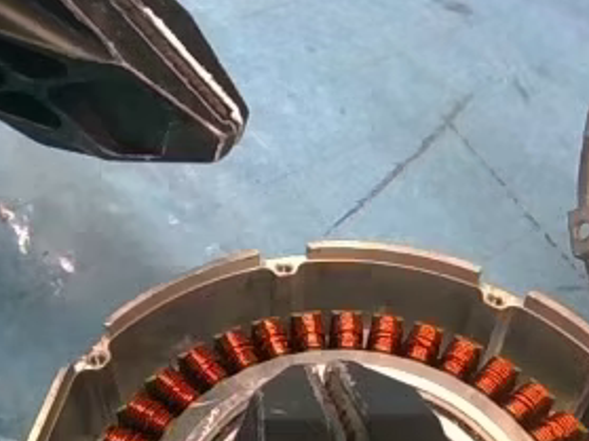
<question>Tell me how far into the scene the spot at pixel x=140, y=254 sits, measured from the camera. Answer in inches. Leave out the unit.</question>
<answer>7.0</answer>
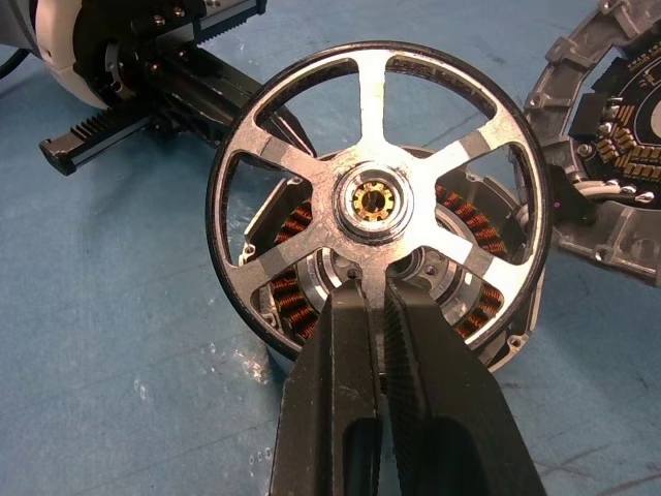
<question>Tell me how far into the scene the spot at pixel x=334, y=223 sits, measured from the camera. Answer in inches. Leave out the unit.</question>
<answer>3.8</answer>
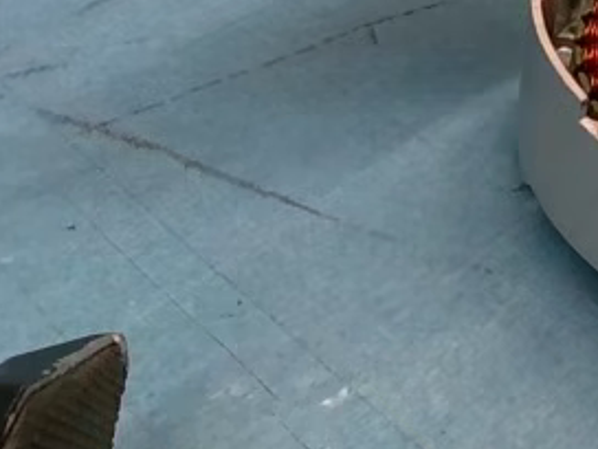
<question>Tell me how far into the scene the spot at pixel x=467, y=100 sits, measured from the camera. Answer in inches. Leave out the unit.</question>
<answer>6.4</answer>
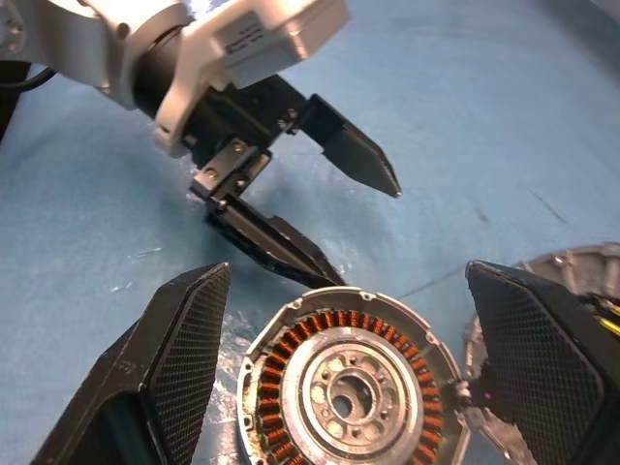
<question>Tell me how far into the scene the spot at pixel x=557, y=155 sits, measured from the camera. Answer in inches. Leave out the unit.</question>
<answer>12.9</answer>
